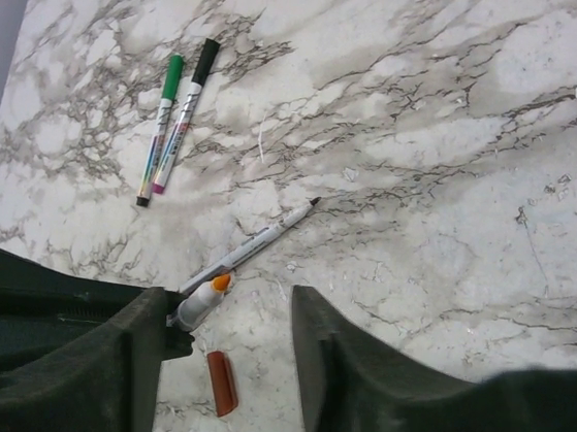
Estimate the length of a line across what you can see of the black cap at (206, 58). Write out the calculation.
Actual size ≈ 3.8 cm
Endpoints: (197, 83), (213, 40)
Apparent size = sqrt((213 - 197)^2 + (83 - 40)^2) = 46 px
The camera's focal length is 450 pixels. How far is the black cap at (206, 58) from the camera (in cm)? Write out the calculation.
Depth = focal length * actual size / apparent size = 450 * 3.8 / 46 = 37.2 cm
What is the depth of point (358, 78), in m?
0.290
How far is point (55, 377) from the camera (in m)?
0.073
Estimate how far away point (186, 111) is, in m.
0.379
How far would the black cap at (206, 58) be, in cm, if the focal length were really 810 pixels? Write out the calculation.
Depth = focal length * actual size / apparent size = 810 * 3.8 / 46 = 66.9 cm
